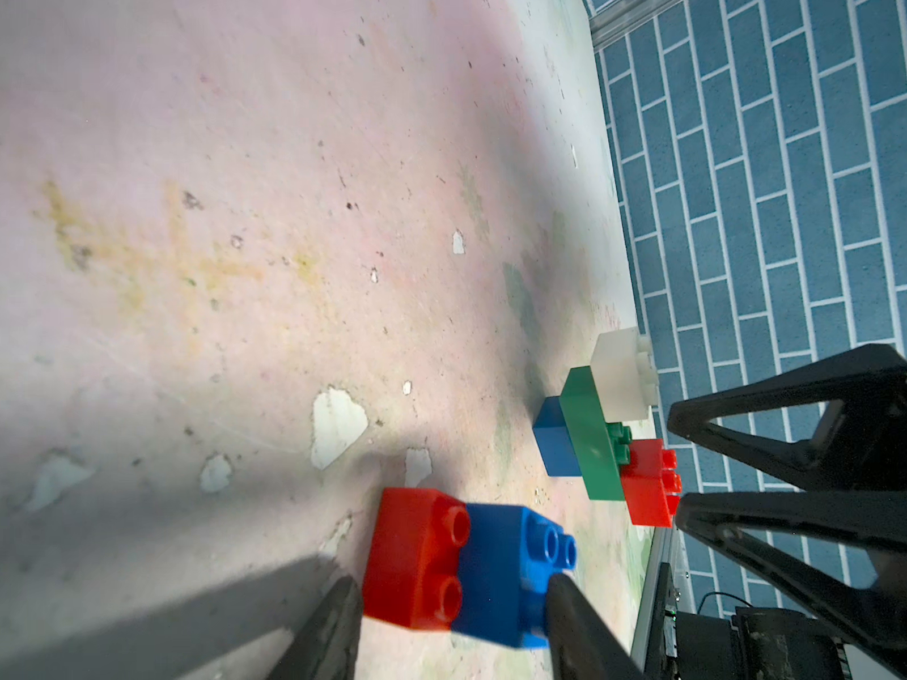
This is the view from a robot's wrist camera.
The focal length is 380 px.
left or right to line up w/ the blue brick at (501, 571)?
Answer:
right
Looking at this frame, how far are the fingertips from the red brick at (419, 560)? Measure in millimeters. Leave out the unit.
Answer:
11
